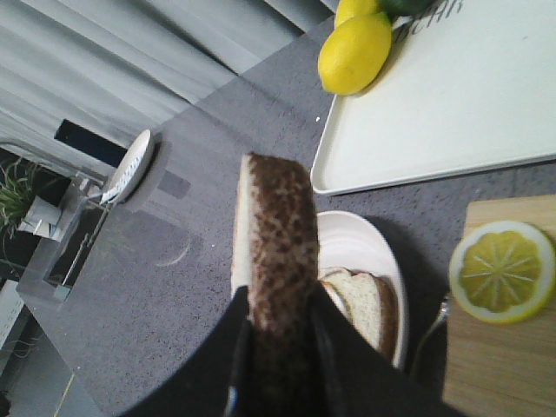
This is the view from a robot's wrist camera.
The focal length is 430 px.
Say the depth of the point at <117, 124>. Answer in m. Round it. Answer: 1.23 meters
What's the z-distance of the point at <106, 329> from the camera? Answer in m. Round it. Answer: 0.72 meters
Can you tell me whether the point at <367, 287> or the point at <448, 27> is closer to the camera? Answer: The point at <367, 287>
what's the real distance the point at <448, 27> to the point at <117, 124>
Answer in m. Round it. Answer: 1.04 meters
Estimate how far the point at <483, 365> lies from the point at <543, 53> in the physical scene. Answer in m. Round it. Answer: 0.22 meters
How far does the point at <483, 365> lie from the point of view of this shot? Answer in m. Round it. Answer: 0.22 meters
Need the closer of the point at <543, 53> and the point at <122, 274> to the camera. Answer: The point at <543, 53>
